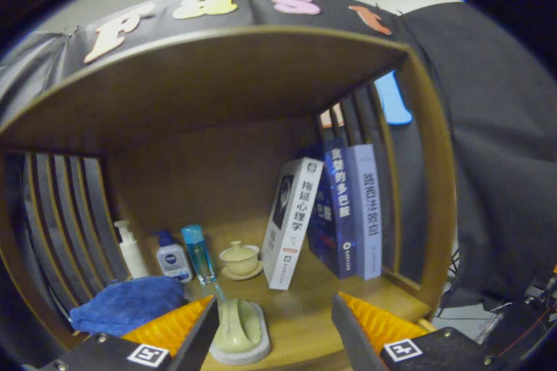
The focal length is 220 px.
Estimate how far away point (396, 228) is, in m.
0.299
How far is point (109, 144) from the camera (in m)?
0.345
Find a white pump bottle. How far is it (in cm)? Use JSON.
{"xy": [132, 249], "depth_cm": 40.7}
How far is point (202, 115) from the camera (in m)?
0.361
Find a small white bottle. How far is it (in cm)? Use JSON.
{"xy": [173, 257], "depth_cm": 43.0}
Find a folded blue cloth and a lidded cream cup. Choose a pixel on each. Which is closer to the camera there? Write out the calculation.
Folded blue cloth: pixel (128, 304), depth: about 25.8 cm
Lidded cream cup: pixel (240, 259), depth: about 40.8 cm
Depths: 25.8 < 40.8
Closer: folded blue cloth
